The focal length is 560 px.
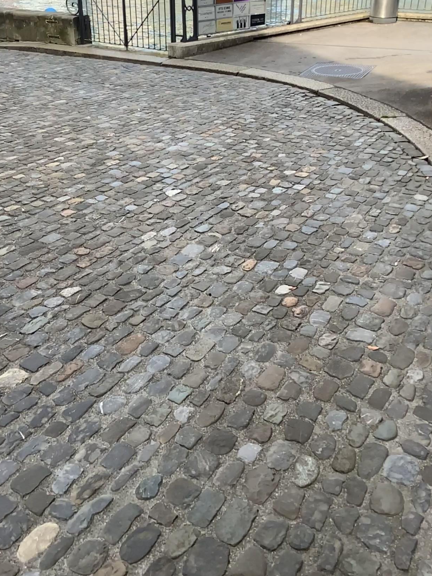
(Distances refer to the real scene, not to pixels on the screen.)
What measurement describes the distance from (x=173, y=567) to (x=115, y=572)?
6.1 inches

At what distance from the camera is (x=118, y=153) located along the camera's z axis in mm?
4542

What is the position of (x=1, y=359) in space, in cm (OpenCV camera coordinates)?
(-87, 29, 227)

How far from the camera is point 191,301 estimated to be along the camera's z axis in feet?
8.75

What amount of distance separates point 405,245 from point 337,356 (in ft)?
3.81

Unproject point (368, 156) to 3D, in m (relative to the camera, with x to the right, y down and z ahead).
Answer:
(1.25, -1.08, 4.57)

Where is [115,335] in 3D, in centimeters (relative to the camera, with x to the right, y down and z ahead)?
(-43, 20, 242)

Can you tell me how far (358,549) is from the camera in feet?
5.24

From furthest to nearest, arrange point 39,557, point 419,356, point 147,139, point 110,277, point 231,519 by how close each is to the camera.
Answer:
point 147,139 → point 110,277 → point 419,356 → point 231,519 → point 39,557

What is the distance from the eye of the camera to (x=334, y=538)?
1.62 meters

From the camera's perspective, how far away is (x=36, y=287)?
9.02 ft

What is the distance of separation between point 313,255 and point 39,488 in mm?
1880

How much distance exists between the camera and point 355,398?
6.92 feet

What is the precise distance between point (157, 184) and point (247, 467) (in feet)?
8.32

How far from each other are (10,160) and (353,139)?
2930mm

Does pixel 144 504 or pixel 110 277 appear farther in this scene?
pixel 110 277

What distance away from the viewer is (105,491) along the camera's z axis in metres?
1.73

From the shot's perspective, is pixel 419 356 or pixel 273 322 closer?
pixel 419 356

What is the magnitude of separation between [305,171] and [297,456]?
2.76 m

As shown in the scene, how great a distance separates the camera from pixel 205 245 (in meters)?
3.16

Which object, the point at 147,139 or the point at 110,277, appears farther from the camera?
the point at 147,139

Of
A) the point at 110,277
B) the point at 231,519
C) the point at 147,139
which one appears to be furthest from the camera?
the point at 147,139

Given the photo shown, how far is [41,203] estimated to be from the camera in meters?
3.68
